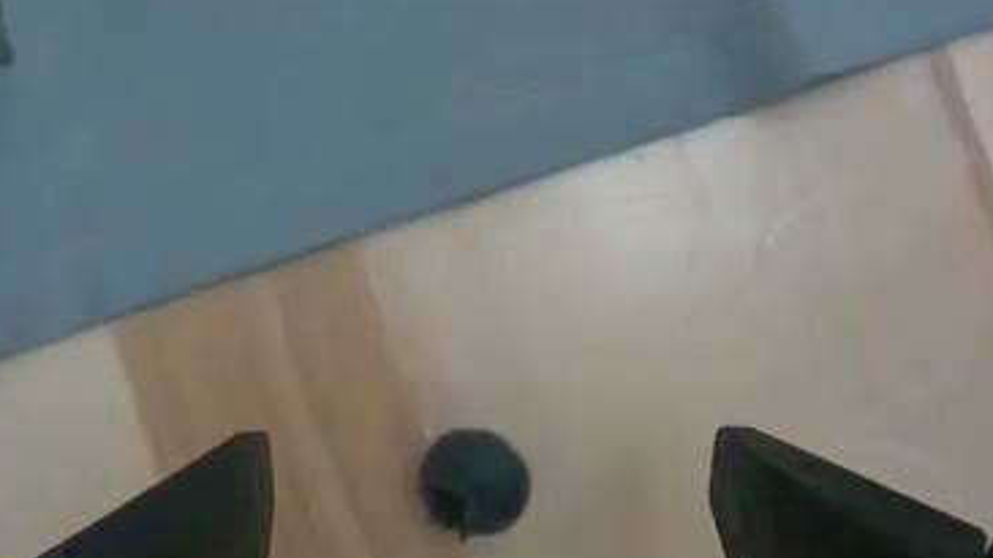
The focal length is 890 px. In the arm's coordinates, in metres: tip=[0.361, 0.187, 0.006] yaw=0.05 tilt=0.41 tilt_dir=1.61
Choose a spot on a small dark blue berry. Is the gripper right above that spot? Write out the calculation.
Small dark blue berry: pixel (477, 483)
Going straight down, the gripper lands at: (487, 450)
Offset right in the image ~ -0.002 m
Offset up in the image ~ -0.004 m
Image right, in the arm's axes = (cos(yaw), sin(yaw)) = (cos(0.05), sin(0.05)) = (0.999, 0.050)
Image up, in the arm's axes = (-sin(yaw), cos(yaw)) = (-0.050, 0.999)
Move = offset right * image right + offset up * image up = -0.002 * (0.999, 0.050) + (-0.004) * (-0.050, 0.999) = (-0.002, -0.004) m
Goal = tip + move = (0.361, 0.187) + (-0.002, -0.004) = (0.359, 0.183) m
Distance to move = sqrt((-0.002)**2 + (-0.004)**2) = 0.004 m
Lined up (within 0.02 m)? 0.004 < 0.02, so yes
